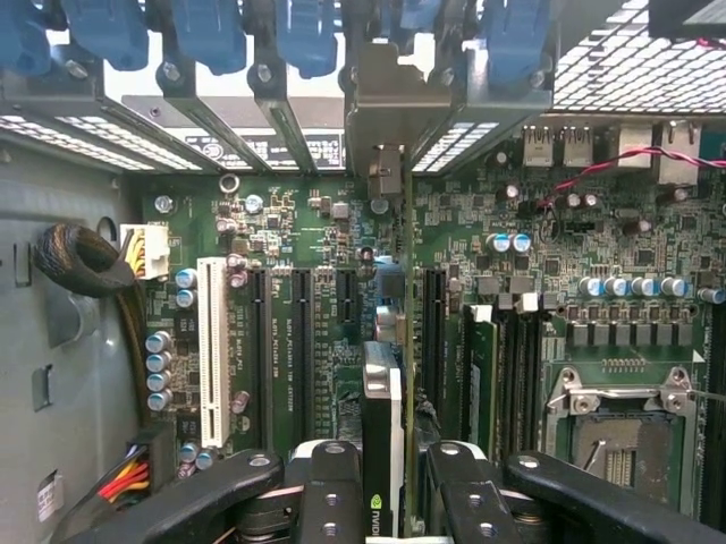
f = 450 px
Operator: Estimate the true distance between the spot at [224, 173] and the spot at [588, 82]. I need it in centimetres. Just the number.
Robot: 15.1
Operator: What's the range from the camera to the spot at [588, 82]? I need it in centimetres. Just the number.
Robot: 14.1
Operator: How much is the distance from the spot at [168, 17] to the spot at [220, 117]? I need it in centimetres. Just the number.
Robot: 2.9
